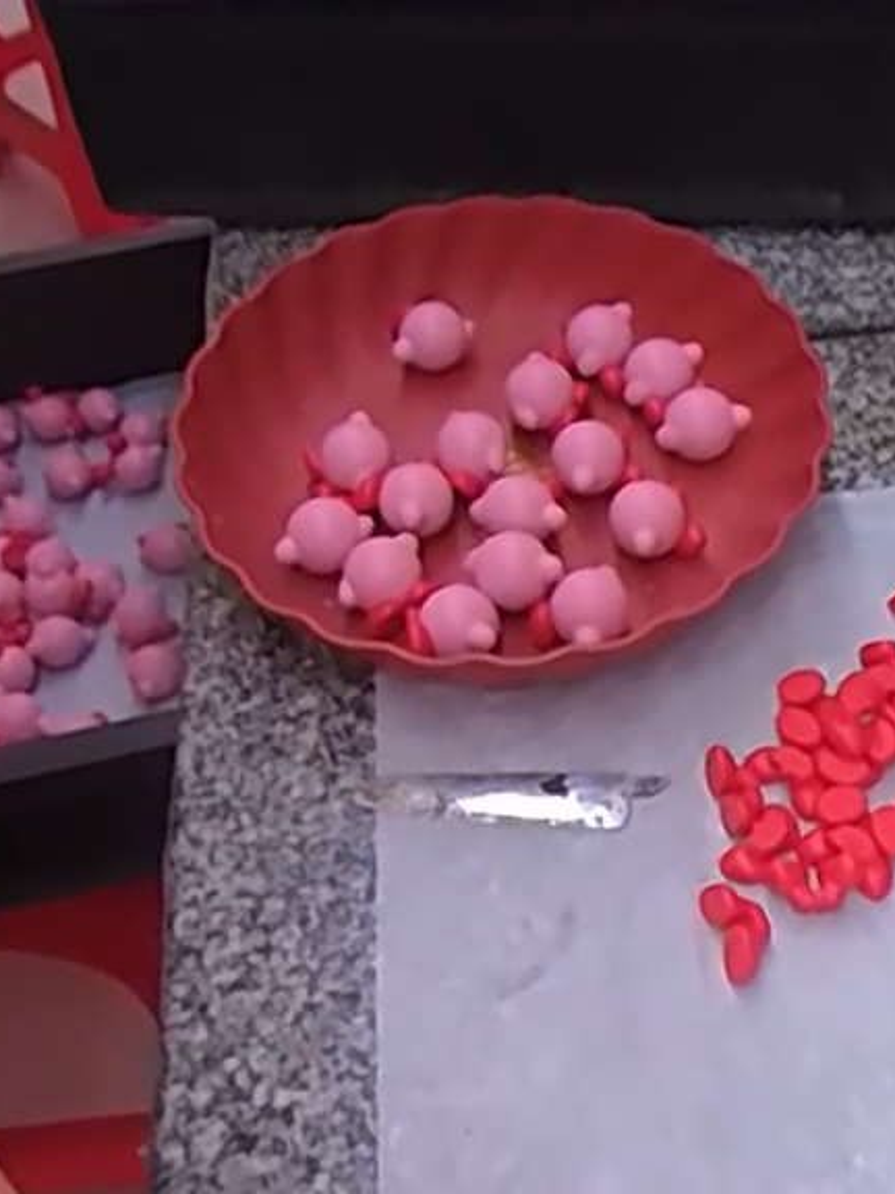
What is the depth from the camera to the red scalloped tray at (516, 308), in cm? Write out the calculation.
Edge pixels: (170, 426), (834, 426)
Actual span across the view ≈ 26.7 cm
Span in pixels = 834 − 170 = 664 px
Focal length ≈ 1380 px
Distance = focal length × actual span ÷ span in pixels = 1380 × 26.7 ÷ 664 = 55.5 cm
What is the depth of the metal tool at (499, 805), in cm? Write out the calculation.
Edge pixels: (365, 794), (659, 794)
Actual span across the view ≈ 10.1 cm
Span in pixels = 659 − 365 = 294 px
Distance = focal length × actual span ÷ span in pixels = 1380 × 10.1 ÷ 294 = 47.4 cm
